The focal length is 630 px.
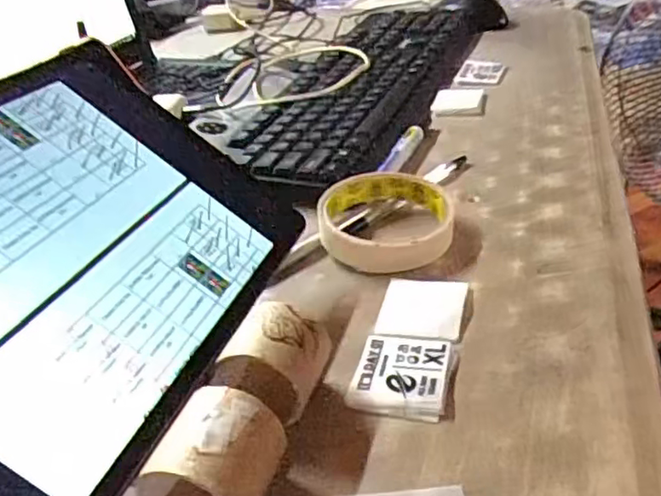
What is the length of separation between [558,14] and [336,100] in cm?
43.1

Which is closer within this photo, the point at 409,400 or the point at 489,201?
the point at 409,400

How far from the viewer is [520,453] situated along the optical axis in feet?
0.83

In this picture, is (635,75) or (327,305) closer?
(327,305)

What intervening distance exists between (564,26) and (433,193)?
1.605ft

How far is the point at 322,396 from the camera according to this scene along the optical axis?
0.969 ft

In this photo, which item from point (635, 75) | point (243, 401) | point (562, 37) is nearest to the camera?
point (243, 401)

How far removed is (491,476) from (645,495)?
5.6cm

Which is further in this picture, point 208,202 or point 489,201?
point 489,201

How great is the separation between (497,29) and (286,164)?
0.45m

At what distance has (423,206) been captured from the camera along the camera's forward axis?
17.20 inches

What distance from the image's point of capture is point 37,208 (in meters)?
0.27

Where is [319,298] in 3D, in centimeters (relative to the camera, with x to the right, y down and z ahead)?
(-0.7, 3.0, 36.8)

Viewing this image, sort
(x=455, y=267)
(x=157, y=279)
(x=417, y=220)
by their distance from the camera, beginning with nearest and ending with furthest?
(x=157, y=279)
(x=455, y=267)
(x=417, y=220)

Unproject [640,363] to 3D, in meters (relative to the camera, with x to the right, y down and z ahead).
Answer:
(0.146, 0.054, 0.294)

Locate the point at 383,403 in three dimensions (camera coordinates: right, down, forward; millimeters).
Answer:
(24, 71, 284)

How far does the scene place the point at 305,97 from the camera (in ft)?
1.92

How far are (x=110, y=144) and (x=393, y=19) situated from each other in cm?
54.1

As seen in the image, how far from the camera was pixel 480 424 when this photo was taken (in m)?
0.27

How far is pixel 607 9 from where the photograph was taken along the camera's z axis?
2.48 meters

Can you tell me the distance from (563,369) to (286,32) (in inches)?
27.79

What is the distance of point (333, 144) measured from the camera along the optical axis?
19.62 inches

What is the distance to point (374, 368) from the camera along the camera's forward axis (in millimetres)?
303
